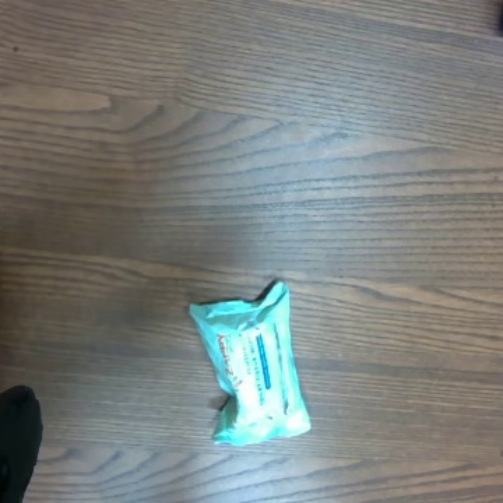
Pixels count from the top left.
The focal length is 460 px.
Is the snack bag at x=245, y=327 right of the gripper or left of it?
left
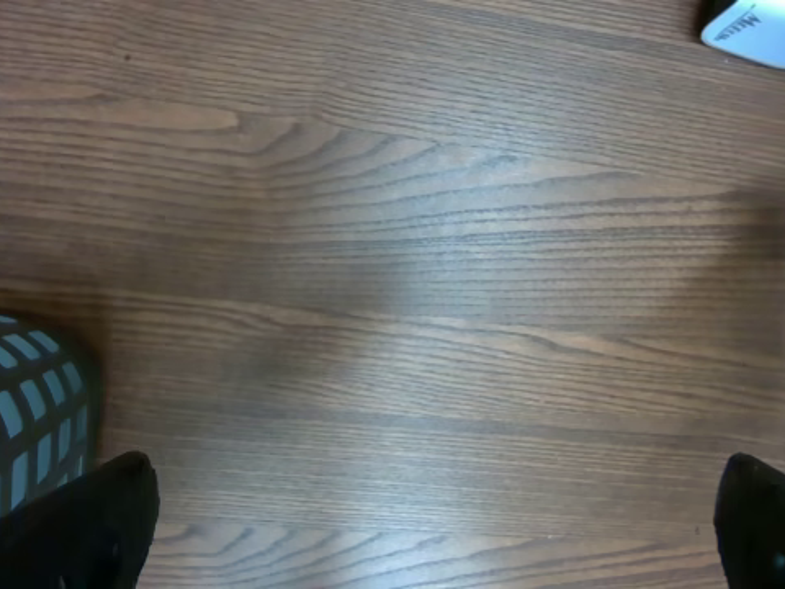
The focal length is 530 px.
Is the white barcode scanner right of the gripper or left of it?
right
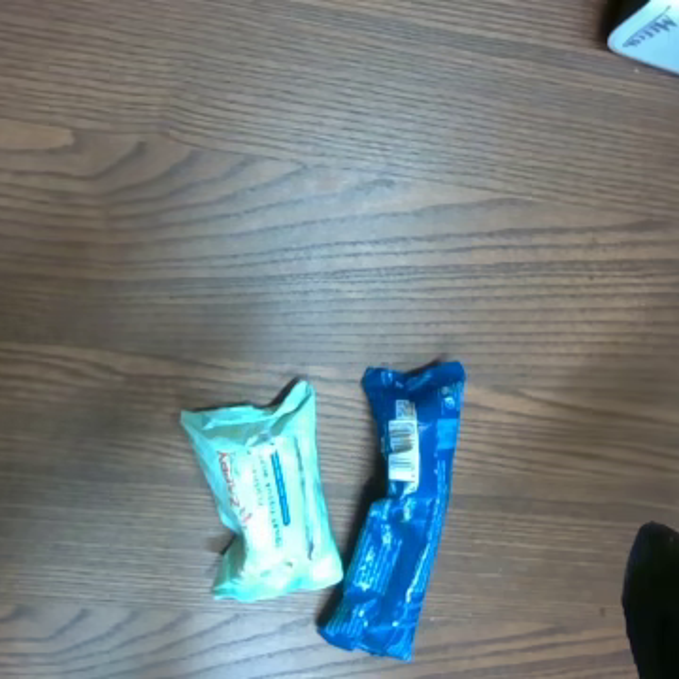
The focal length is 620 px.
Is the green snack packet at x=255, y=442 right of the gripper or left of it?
left
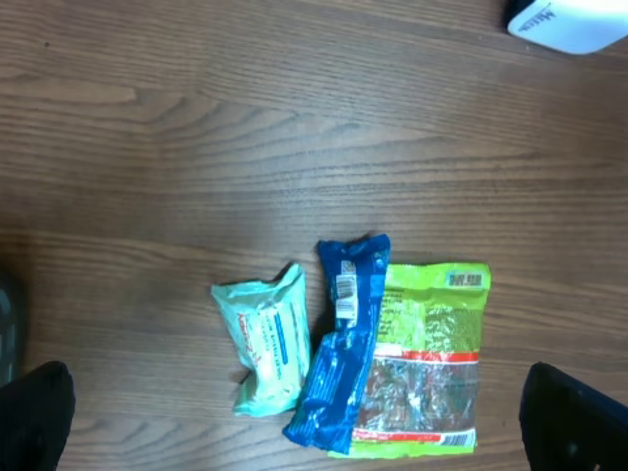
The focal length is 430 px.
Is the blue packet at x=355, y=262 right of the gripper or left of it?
right
